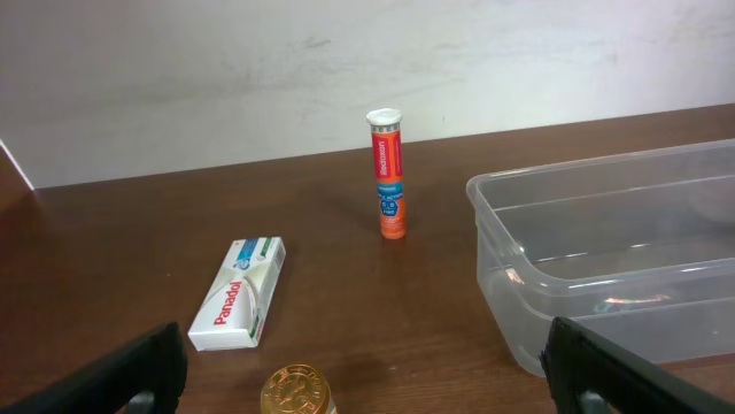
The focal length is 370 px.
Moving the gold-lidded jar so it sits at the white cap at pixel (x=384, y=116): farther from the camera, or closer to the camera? farther
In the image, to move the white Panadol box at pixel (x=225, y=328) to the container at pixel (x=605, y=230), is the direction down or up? up
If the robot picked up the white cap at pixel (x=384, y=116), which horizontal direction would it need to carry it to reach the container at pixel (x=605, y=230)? right
